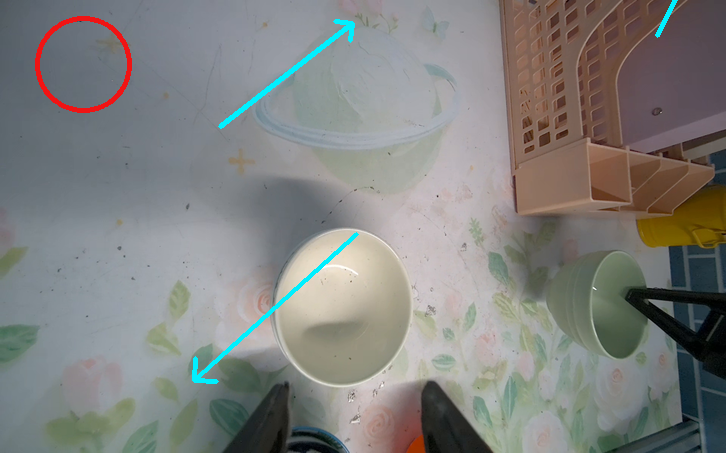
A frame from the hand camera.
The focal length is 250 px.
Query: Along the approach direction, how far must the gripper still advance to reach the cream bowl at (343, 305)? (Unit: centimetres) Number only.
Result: 14.4
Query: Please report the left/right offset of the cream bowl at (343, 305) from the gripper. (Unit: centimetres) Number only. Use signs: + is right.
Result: -1.3
